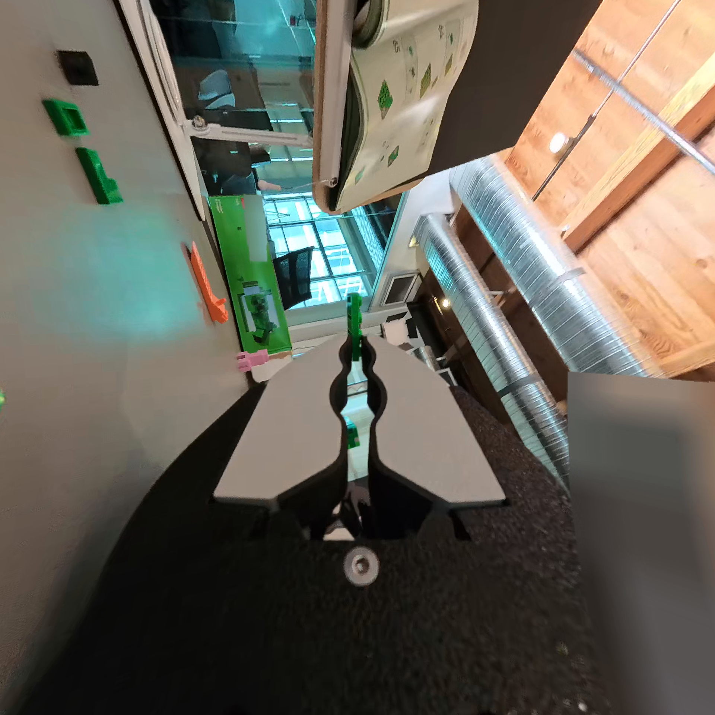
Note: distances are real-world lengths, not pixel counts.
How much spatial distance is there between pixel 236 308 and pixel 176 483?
0.44 metres

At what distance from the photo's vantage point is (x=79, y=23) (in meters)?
0.12

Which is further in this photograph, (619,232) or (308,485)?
(619,232)

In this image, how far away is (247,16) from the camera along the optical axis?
8.749ft

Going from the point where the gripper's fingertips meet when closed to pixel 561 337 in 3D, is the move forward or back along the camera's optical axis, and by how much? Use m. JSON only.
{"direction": "forward", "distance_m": 2.163}

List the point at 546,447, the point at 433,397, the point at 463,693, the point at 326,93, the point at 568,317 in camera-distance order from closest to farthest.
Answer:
the point at 463,693
the point at 433,397
the point at 326,93
the point at 568,317
the point at 546,447

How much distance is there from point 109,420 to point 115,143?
12.6 cm

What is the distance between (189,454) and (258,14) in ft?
13.54

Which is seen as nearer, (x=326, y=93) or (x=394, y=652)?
(x=394, y=652)

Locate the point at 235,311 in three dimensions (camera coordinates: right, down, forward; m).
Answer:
(-0.190, -0.072, 0.466)

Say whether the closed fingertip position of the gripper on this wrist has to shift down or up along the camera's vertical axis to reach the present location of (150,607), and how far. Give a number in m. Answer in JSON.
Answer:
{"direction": "down", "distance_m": 0.047}

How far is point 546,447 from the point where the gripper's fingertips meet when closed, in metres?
3.00

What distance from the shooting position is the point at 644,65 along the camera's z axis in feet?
6.55

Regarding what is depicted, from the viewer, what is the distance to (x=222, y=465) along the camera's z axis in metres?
0.07

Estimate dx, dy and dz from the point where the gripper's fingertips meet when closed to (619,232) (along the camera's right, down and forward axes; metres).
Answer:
(2.048, -0.969, 2.205)

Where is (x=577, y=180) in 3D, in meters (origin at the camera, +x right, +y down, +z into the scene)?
(1.862, -1.496, 2.540)

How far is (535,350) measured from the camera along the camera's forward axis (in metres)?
3.34

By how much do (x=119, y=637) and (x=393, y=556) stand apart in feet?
0.13

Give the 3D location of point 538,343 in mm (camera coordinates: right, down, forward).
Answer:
(1980, -157, 3286)

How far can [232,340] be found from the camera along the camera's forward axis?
0.39m

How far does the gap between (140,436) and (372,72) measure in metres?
0.37

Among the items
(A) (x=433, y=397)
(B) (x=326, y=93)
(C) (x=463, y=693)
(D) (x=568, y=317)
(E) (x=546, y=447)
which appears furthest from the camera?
(E) (x=546, y=447)

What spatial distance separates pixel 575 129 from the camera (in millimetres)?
2476

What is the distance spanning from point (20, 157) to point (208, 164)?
133.31 inches

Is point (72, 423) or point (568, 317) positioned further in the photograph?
point (568, 317)

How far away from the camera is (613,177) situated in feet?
6.75

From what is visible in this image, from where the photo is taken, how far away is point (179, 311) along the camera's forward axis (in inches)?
6.62
